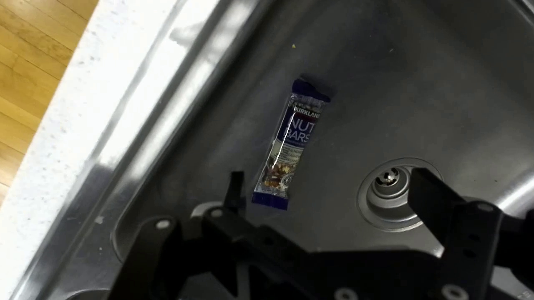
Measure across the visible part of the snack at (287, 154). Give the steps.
Physical size ≈ 15.8 cm
Edge pixels: (269, 206), (313, 86)
Size in pixels = √((313 - 269)² + (206 - 86)²) = 128 px
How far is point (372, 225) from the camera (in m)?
0.43
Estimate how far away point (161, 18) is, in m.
0.19
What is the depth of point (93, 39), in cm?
19.4
